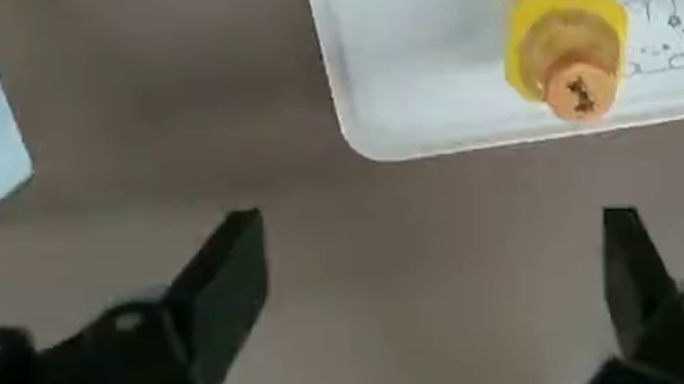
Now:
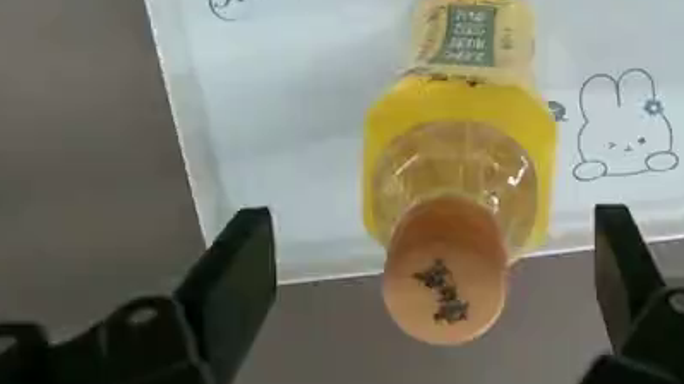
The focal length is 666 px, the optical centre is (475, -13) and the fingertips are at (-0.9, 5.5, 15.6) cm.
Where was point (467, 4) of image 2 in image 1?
out of view
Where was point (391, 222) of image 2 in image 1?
[538, 67]
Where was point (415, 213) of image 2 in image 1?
[560, 55]
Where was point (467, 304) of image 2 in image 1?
[594, 102]
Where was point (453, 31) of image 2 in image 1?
out of view
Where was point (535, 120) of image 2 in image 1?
[618, 13]
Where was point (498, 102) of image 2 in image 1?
[595, 0]
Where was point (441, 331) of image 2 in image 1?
[578, 118]
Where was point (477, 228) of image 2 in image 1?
[600, 59]
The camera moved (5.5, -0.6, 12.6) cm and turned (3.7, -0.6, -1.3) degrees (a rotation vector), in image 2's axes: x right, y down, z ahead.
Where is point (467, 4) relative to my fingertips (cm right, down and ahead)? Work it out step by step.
In image 1: out of view, so can't triangulate
Depth by eye ≈ 31.7 cm
Right of the camera = (x - centre x) × depth / focal length = (467 - 475) × 31.7 / 666 = -0.4 cm
Down from the camera = (y - centre y) × depth / focal length = (4 - (-13)) × 31.7 / 666 = 0.8 cm
Offset = (right, down, depth) - fingertips = (-0.4, 0.8, 31.7) - (-0.9, 5.5, 15.6) = (0.5, -4.7, 16.1) cm
Between the fingers? no
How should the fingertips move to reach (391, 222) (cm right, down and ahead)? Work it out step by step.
In image 1: (538, 67)
Lens distortion: small
Corrected for the turn = (538, 67) rotated by (-3.7, 0.6, 1.3) degrees = (543, 113)
Disparity in x = 543 - 391 = 152 px
Pixels from centre = 543 - 475 = 68 px
Depth = (focal length × move right - pixels from centre × move ahead) / disparity = (666 × 5.5 - 68 × 12.6) / 152 = (3663 - 856.8) / 152 = 2806.2 / 152 = 18.5 cm
Right of the camera = (x - centre x) × depth / focal length = (391 - 475) × 18.5 / 666 = -2.3 cm
Down from the camera = (y - centre y) × depth / focal length = (222 - (-13)) × 18.5 / 666 = 6.5 cm
Offset = (right, down, depth) - fingertips = (-2.3, 6.5, 18.5) - (-0.9, 5.5, 15.6) = (-1.4, 1.0, 2.9) cm
Between the fingers? no
